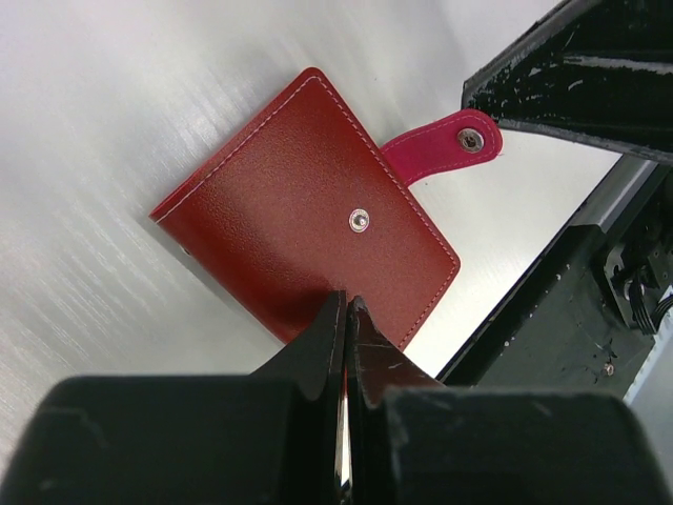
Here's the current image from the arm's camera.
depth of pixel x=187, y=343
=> 14.2 centimetres
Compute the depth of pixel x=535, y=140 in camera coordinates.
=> 22.5 centimetres
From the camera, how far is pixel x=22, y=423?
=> 12.1 centimetres
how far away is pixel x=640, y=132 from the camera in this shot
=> 12.2 centimetres
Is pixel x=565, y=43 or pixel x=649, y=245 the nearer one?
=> pixel x=565, y=43
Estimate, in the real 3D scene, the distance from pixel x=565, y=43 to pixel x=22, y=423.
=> 19.5 centimetres
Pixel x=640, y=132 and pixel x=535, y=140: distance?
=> 10.7 centimetres
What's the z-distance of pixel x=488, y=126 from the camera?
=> 13.7 centimetres
